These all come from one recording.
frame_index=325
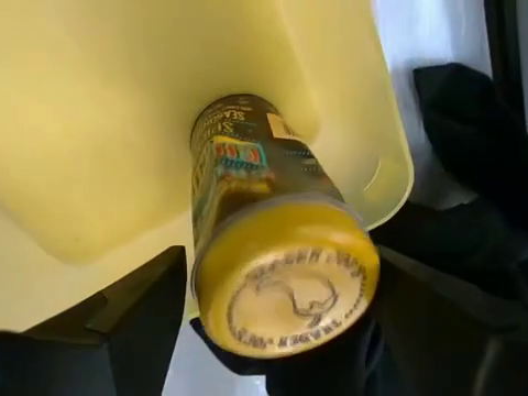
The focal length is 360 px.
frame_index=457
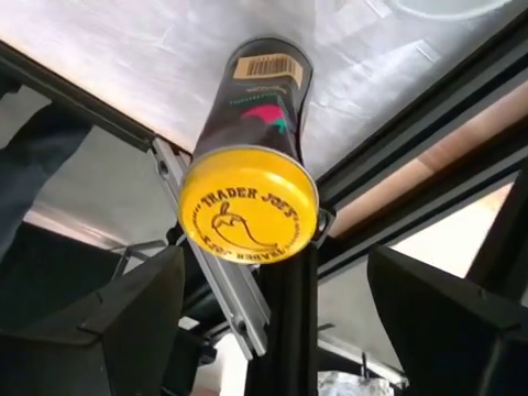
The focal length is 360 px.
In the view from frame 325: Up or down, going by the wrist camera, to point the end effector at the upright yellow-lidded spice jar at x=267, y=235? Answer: Up, toward the upright yellow-lidded spice jar at x=267, y=235.
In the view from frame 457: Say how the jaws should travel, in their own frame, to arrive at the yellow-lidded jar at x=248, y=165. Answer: Move the gripper 0.4in to the left, 1.0in up and 0.6in forward.
